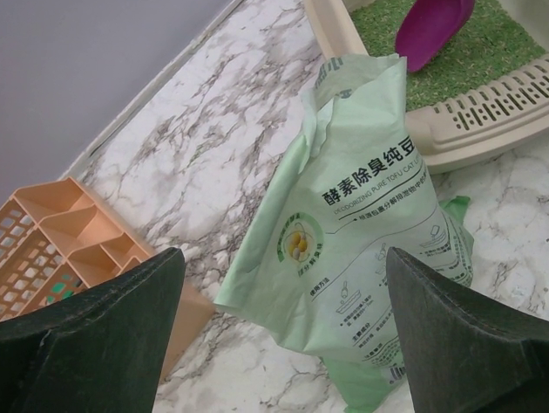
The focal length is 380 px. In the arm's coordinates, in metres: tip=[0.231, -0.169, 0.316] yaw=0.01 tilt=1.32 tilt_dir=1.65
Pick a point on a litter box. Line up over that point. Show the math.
Litter box: pixel (466, 128)
Going straight down, the gripper lands at: (353, 319)
Gap right in the image ≈ 0.121 m
Gap up in the image ≈ 0.185 m
Image right, in the arm's axes = (cos(yaw), sin(yaw)) = (cos(0.01), sin(0.01)) = (1.000, 0.010)
Image up, in the arm's axes = (-sin(yaw), cos(yaw)) = (-0.010, 1.000)
Move = gap right * image right + gap up * image up = 0.121 * (1.000, 0.010) + 0.185 * (-0.010, 1.000) = (0.119, 0.186) m
Target = tip + move = (0.231, -0.169) + (0.119, 0.186) = (0.350, 0.017) m
Length of the move = sqrt(0.119^2 + 0.186^2) = 0.221 m
Already lined up (within 0.02 m)? 0.221 >= 0.02, so no
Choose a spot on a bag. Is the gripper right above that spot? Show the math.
Bag: pixel (349, 205)
Going straight down, the gripper lands at: (353, 319)
Gap right in the image ≈ 0.011 m
Gap up in the image ≈ 0.073 m
Image right, in the arm's axes = (cos(yaw), sin(yaw)) = (cos(0.01), sin(0.01)) = (1.000, 0.010)
Image up, in the arm's axes = (-sin(yaw), cos(yaw)) = (-0.010, 1.000)
Move = gap right * image right + gap up * image up = 0.011 * (1.000, 0.010) + 0.073 * (-0.010, 1.000) = (0.010, 0.073) m
Target = tip + move = (0.231, -0.169) + (0.010, 0.073) = (0.241, -0.096) m
Length of the move = sqrt(0.010^2 + 0.073^2) = 0.074 m
Lined up (within 0.02 m)? 0.074 >= 0.02, so no
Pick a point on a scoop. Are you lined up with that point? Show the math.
Scoop: pixel (438, 15)
Going straight down, the gripper lands at: (353, 319)
Gap right in the image ≈ 0.115 m
Gap up in the image ≈ 0.324 m
Image right, in the arm's axes = (cos(yaw), sin(yaw)) = (cos(0.01), sin(0.01)) = (1.000, 0.010)
Image up, in the arm's axes = (-sin(yaw), cos(yaw)) = (-0.010, 1.000)
Move = gap right * image right + gap up * image up = 0.115 * (1.000, 0.010) + 0.324 * (-0.010, 1.000) = (0.112, 0.325) m
Target = tip + move = (0.231, -0.169) + (0.112, 0.325) = (0.343, 0.156) m
Length of the move = sqrt(0.112^2 + 0.325^2) = 0.344 m
Lined up (within 0.02 m)? 0.344 >= 0.02, so no
